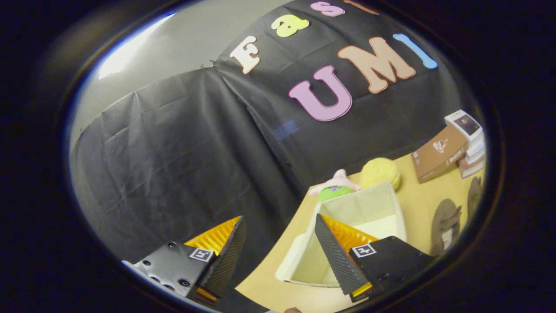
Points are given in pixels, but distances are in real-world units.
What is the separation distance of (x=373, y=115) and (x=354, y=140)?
0.625 ft

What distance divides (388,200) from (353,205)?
10.0 centimetres

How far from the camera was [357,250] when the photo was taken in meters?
0.064

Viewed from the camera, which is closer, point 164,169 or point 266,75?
point 164,169

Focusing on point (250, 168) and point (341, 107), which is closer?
point (341, 107)

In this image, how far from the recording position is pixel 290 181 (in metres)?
0.978

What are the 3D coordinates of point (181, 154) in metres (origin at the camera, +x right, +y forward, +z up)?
(-0.541, 0.641, 0.043)

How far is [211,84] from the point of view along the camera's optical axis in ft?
2.830

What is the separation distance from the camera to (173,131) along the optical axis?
24.95 inches

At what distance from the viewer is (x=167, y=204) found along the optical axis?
1.689 ft

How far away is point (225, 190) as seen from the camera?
29.22 inches

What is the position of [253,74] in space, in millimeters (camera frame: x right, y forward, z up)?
(-194, 806, 698)

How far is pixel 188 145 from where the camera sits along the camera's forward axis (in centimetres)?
67.8

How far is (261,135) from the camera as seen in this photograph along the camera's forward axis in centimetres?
95.8

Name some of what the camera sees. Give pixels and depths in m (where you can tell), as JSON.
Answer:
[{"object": "wooden table", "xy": [417, 204]}, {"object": "cream storage box", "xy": [369, 208], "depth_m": 0.311}, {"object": "yellow plush ball", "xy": [381, 172], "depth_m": 0.389}, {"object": "brown cardboard carton", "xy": [438, 152]}]

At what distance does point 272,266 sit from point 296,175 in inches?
27.99

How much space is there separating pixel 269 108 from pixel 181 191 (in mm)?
780

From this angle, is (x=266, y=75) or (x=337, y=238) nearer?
(x=337, y=238)
